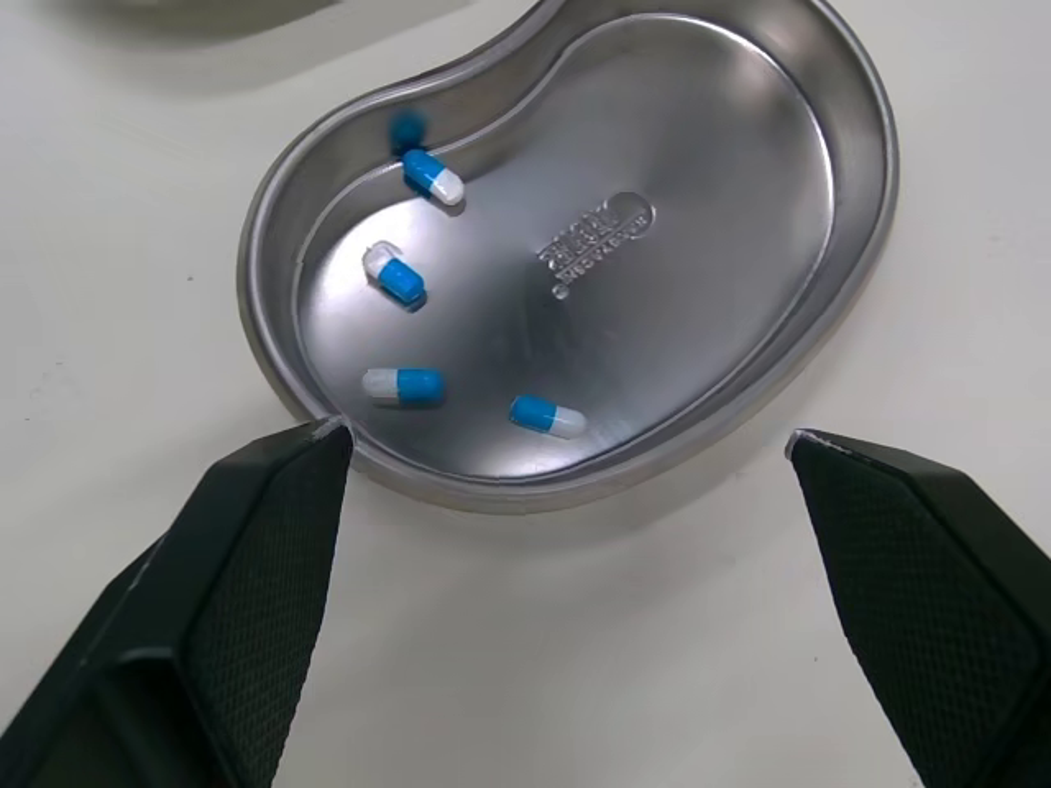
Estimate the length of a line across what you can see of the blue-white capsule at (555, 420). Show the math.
True size ≈ 1.9 cm
Edge pixels: (511, 406), (583, 429)
Size in pixels = √((583 − 511)² + (429 − 406)²) = 76 px
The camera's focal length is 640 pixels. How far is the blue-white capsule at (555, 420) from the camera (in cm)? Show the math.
Depth = focal length × true size ÷ size in pixels = 640 × 1.9 ÷ 76 = 16.0 cm
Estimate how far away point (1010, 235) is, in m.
0.189
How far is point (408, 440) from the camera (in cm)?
15.6
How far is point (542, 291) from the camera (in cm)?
17.0
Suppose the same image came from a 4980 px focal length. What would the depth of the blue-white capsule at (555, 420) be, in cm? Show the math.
Depth = focal length × true size ÷ size in pixels = 4980 × 1.9 ÷ 76 = 124.5 cm
